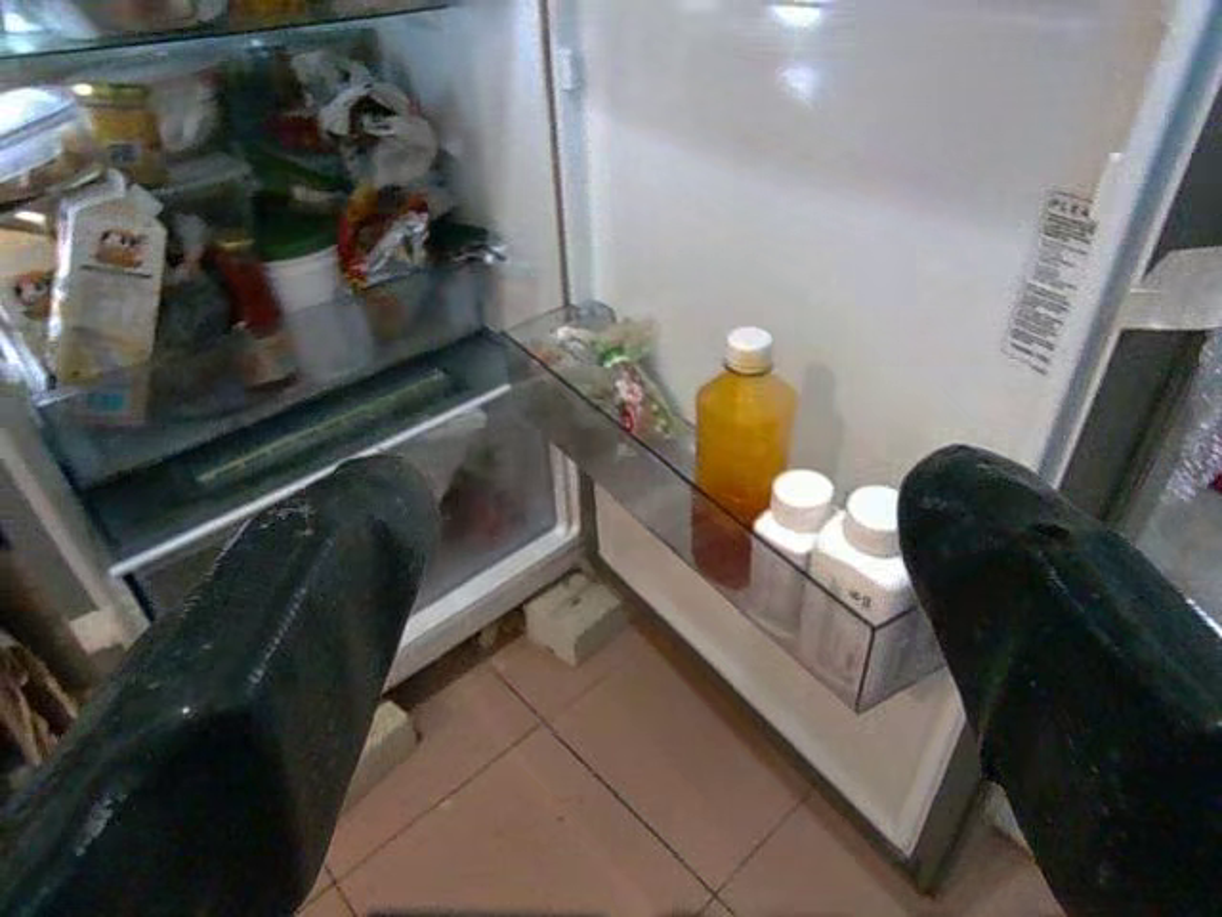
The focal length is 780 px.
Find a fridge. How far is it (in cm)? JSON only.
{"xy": [927, 191], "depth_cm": 42.9}
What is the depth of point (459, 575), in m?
0.924
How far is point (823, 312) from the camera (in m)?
0.525
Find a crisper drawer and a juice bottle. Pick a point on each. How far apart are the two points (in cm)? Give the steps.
Crisper drawer: pixel (485, 463), depth ≈ 87.5 cm
Juice bottle: pixel (745, 409), depth ≈ 47.3 cm
Difference across the image ≈ 22.8 cm
Depth difference = 87.5 − 47.3 = 40.2 cm
Total distance = √(difference across the image² + depth difference²) = √(22.8² + 40.2²) = 46.2 cm
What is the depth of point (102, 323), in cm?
66.2
